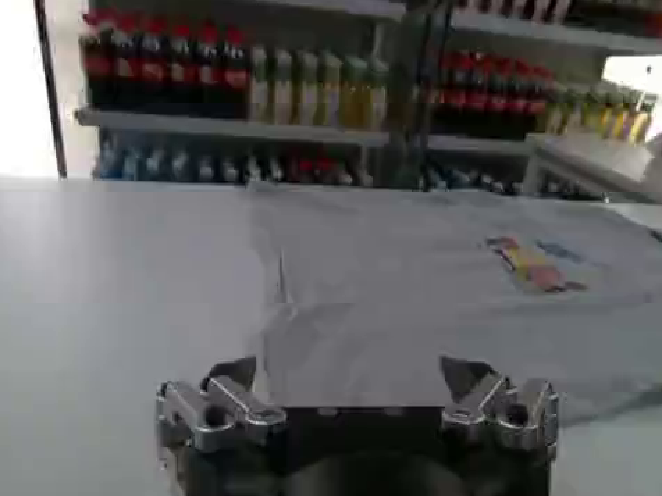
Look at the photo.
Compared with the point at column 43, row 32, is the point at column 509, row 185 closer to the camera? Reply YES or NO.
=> NO.
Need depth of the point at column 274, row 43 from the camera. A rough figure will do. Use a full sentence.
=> The estimated depth of the point at column 274, row 43 from the camera is 1.6 metres.
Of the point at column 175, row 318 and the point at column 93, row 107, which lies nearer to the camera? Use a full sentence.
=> Between the point at column 175, row 318 and the point at column 93, row 107, the one closer to the camera is the point at column 175, row 318.
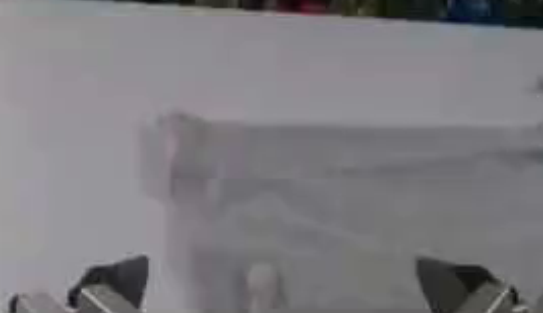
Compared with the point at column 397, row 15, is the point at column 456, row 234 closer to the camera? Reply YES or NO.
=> YES.
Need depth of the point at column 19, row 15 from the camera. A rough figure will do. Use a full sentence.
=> The estimated depth of the point at column 19, row 15 from the camera is 0.5 metres.
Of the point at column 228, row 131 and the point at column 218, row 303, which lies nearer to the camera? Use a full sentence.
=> Between the point at column 228, row 131 and the point at column 218, row 303, the one closer to the camera is the point at column 218, row 303.
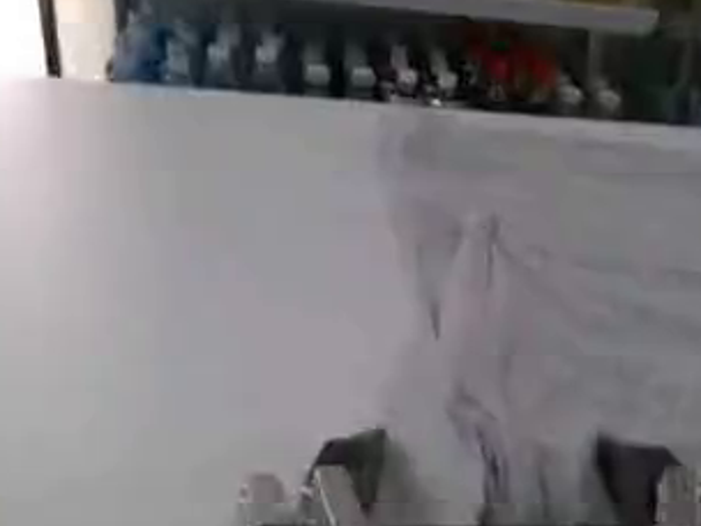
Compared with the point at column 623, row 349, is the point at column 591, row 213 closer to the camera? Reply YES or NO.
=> NO.
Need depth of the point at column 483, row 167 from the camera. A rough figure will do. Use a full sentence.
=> The estimated depth of the point at column 483, row 167 from the camera is 0.4 metres.
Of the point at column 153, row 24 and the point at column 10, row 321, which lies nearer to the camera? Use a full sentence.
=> Between the point at column 153, row 24 and the point at column 10, row 321, the one closer to the camera is the point at column 10, row 321.
